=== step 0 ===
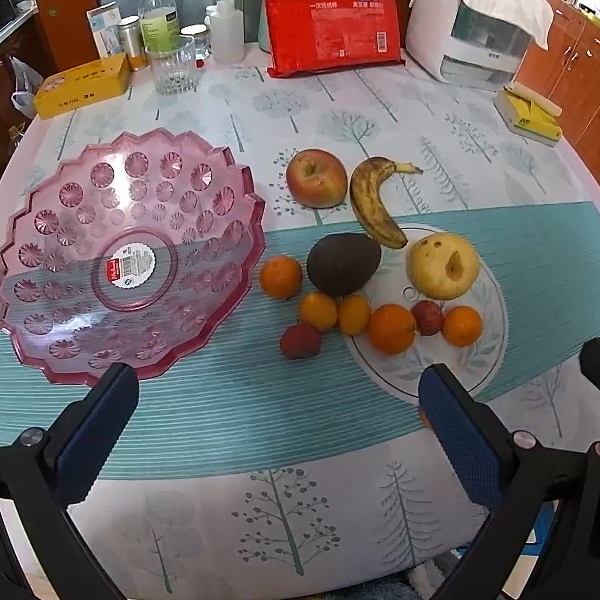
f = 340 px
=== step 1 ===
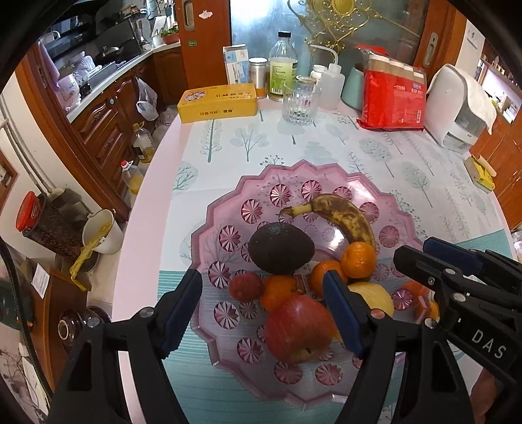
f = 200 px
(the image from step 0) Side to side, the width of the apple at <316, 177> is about 7 cm.
